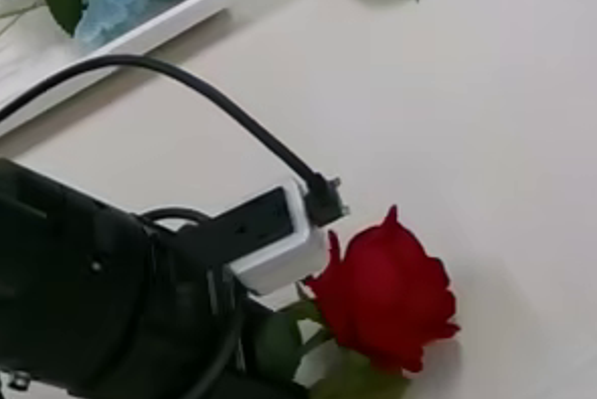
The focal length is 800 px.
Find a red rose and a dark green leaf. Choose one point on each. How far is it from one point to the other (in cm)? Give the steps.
Red rose: pixel (385, 294), depth ≈ 39.4 cm
Dark green leaf: pixel (353, 397), depth ≈ 42.7 cm
Gap across the image ≈ 6.1 cm
Depth gap = 42.7 - 39.4 = 3.3 cm
Straight-line distance = √(gap across the image² + depth gap²) = √(6.1² + 3.3²) = 6.9 cm
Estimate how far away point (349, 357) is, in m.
0.443
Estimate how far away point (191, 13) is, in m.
0.713
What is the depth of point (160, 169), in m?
0.628
